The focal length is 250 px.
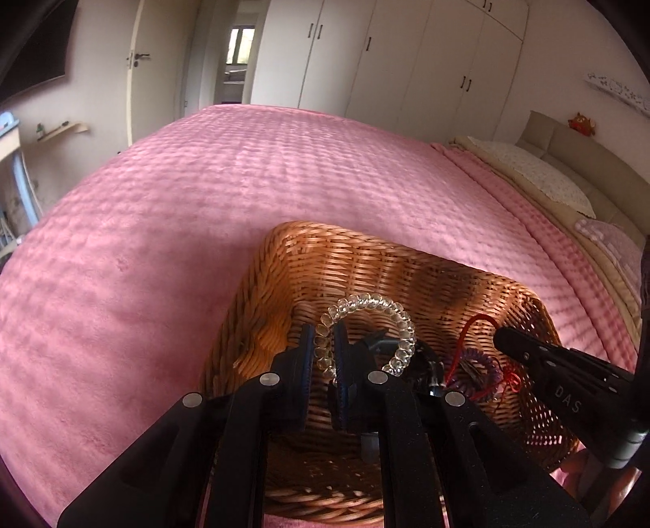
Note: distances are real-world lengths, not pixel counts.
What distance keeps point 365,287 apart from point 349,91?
6.041 feet

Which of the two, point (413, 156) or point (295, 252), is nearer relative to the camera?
point (295, 252)

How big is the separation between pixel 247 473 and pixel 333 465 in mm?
104

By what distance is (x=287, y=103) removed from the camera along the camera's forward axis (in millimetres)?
1530

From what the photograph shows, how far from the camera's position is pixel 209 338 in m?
0.167

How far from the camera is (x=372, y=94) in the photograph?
1511 millimetres

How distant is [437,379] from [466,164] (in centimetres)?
112.4

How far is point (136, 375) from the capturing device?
5.01 inches

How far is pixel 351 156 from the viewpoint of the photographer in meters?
0.555

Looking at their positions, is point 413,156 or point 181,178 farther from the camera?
point 413,156

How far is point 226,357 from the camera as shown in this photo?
107 millimetres

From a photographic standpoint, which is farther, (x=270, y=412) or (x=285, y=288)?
(x=285, y=288)

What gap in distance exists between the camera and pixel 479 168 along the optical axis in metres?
0.915

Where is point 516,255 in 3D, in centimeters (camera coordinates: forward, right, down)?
(41.2, 40.0, -2.8)

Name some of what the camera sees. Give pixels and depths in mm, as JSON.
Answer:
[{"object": "wicker basket", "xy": [406, 260], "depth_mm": 203}]

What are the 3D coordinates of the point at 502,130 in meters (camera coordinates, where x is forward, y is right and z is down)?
(1.578, 1.606, -1.256)

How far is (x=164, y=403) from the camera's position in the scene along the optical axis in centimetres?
12.1

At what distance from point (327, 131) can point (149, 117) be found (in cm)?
192.5
